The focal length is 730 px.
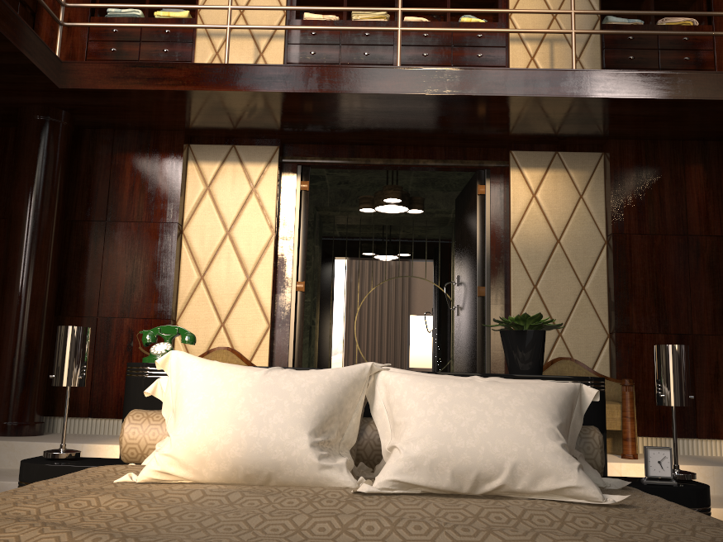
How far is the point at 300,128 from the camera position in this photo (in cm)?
460

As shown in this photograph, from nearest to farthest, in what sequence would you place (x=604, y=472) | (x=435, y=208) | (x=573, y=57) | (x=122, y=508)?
(x=122, y=508) < (x=604, y=472) < (x=573, y=57) < (x=435, y=208)

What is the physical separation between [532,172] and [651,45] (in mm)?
1225

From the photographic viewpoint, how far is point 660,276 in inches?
177

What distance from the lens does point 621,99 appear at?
4.02 m

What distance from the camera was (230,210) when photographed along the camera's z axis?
469 cm

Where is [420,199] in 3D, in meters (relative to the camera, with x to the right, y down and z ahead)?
(0.46, -0.55, 5.64)

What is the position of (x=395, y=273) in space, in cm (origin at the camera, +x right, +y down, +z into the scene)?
(30, 3, 656)

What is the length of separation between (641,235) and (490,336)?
43.9 inches

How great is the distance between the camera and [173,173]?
4.65 m

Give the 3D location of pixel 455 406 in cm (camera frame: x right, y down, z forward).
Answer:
(20, 29, 160)

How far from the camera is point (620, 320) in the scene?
4.46 m

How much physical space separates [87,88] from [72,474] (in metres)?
2.89

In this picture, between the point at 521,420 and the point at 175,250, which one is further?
the point at 175,250

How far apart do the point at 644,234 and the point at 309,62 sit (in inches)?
95.6

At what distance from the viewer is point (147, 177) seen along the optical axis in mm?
4641

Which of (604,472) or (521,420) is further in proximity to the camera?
(604,472)

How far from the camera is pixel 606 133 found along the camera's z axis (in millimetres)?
4548

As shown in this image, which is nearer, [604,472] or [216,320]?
[604,472]

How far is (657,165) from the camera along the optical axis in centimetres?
461

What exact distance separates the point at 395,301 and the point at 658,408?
104 inches

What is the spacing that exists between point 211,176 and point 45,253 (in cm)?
112

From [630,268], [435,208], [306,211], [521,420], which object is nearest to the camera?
[521,420]
